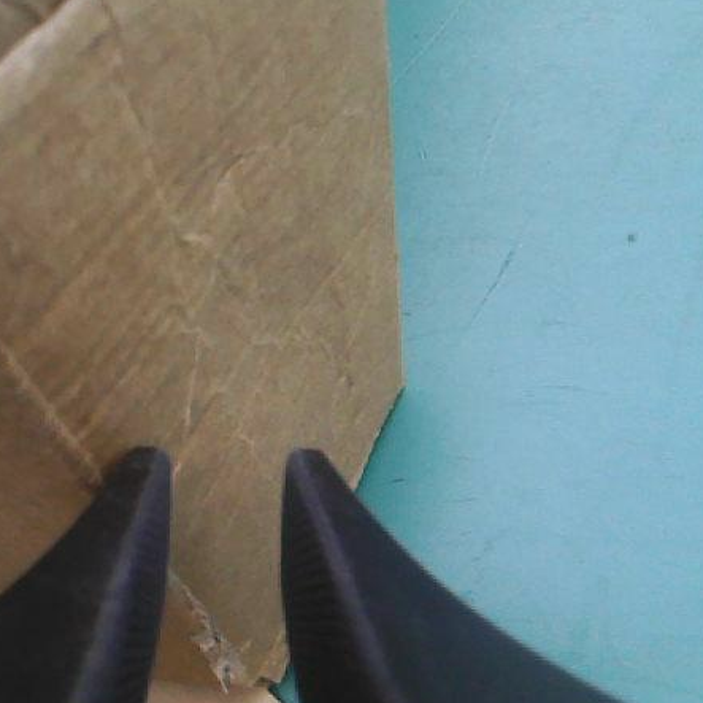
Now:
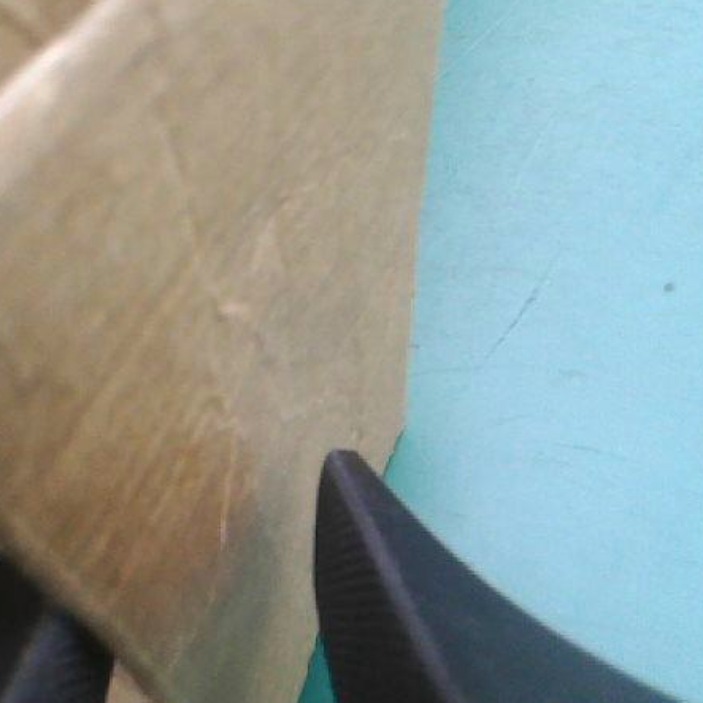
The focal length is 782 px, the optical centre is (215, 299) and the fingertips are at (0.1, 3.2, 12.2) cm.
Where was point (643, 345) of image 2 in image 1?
[614, 291]
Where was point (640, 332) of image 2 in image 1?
[609, 280]
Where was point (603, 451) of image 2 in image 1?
[587, 388]
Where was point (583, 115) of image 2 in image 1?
[536, 93]
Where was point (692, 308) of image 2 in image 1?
[655, 253]
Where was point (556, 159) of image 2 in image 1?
[516, 136]
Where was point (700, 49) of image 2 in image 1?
[636, 24]
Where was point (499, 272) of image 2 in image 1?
[476, 241]
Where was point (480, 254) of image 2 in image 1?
[457, 227]
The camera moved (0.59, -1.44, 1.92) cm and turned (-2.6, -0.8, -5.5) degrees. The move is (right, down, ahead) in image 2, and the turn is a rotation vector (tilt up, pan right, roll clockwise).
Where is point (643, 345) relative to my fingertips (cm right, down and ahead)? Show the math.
Same point in image 1: (614, 291)
Lens distortion: small
Corrected for the turn = (614, 291) rotated by (2.6, 0.8, 5.5) degrees = (629, 294)
Disparity in y = 294 - 345 = -51 px
Pixels from centre = 294 - 299 = -5 px
Depth = (focal length * move down - pixels from centre * move ahead) / disparity = (782 * (-1.44) - (-5) * 1.92) / (-51) = (-1126.08 - (-9.6)) / (-51) = -1116.48 / (-51) = 21.9 cm
Right of the camera = (x - centre x) * depth / focal length = (643 - 215) * 21.9 / 782 = 12.0 cm
Down from the camera = (y - centre y) * depth / focal length = (345 - 299) * 21.9 / 782 = 1.3 cm
From the fingertips = (right, down, depth) - fingertips = (12.0, 1.3, 21.9) - (0.1, 3.2, 12.2) = (11.9, -1.9, 9.7) cm
Between the fingers? no
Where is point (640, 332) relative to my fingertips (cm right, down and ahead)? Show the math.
Same point in image 1: (609, 280)
Lens distortion: small
Corrected for the turn = (609, 280) rotated by (2.6, 0.8, 5.5) degrees = (625, 283)
Disparity in y = 283 - 332 = -49 px
Pixels from centre = 283 - 299 = -16 px
Depth = (focal length * move down - pixels from centre * move ahead) / disparity = (782 * (-1.44) - (-16) * 1.92) / (-49) = (-1126.08 - (-30.72)) / (-49) = -1095.36 / (-49) = 22.4 cm
Right of the camera ≈ 12.0 cm
Down from the camera ≈ 0.9 cm
From the fingertips = (right, down, depth) - fingertips = (12.0, 0.9, 22.4) - (0.1, 3.2, 12.2) = (11.9, -2.3, 10.2) cm
Between the fingers? no
